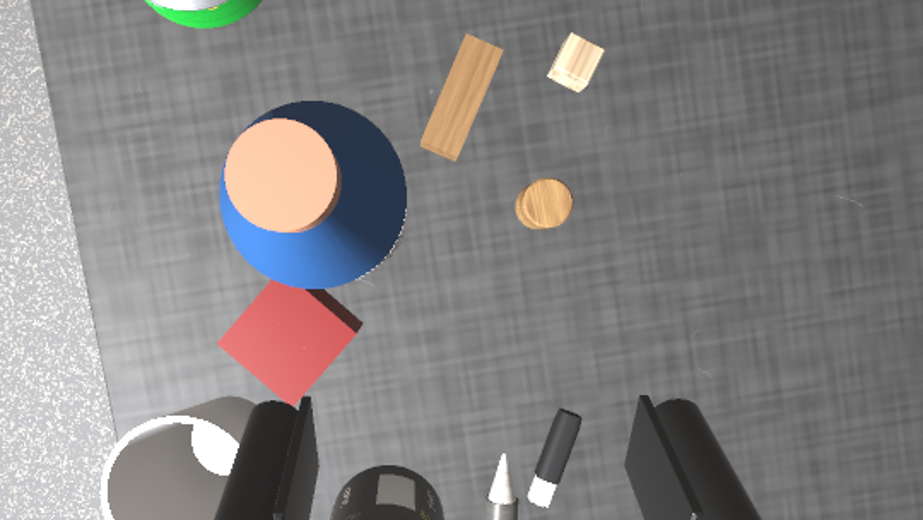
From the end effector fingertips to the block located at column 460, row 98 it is 26 centimetres.
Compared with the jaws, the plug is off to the right.
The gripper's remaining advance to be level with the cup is 15 centimetres.
